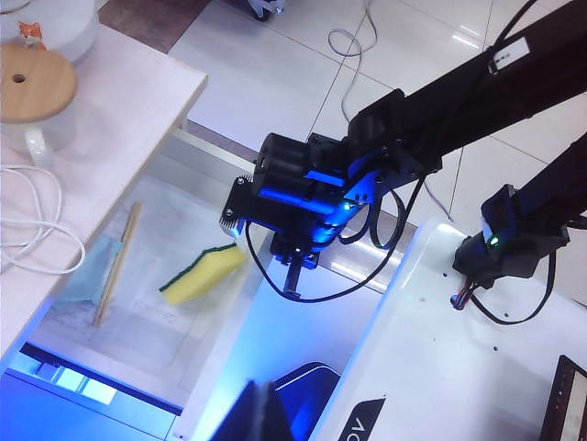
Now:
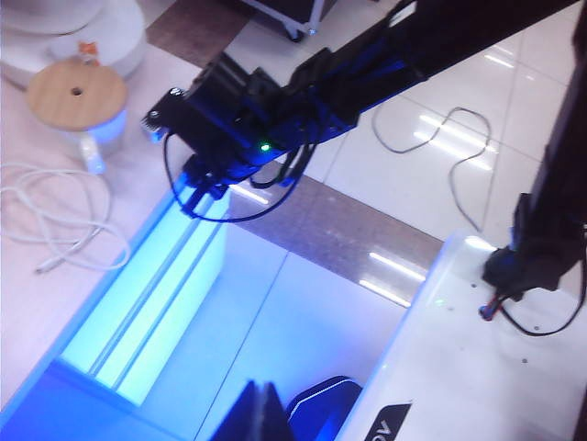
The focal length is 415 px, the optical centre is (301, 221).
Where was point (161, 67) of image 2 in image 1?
[115, 50]
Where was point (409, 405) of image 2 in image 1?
[383, 400]
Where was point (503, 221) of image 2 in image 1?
[472, 206]
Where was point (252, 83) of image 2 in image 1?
moved
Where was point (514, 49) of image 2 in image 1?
[480, 30]
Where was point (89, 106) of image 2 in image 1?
[34, 94]
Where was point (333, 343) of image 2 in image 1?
[306, 329]
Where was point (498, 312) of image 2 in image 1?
[469, 301]
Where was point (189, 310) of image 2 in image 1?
hidden
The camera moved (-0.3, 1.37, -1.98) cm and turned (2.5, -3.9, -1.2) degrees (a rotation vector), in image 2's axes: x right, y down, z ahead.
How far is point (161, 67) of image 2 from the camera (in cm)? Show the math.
In image 1: (115, 50)
Lens distortion: small
Corrected for the turn = (115, 50) rotated by (-2.5, 3.9, 1.2) degrees = (154, 72)
Parallax in x = 154 - 161 = -7 px, too small to triangulate
Depth ≈ 62.3 cm
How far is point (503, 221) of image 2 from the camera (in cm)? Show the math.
In image 1: (472, 206)
Lens distortion: small
Corrected for the turn = (472, 206) rotated by (-2.5, 3.9, 1.2) degrees = (506, 228)
Parallax in y = 228 - 221 = 7 px, too small to triangulate
Depth ≈ 159.8 cm
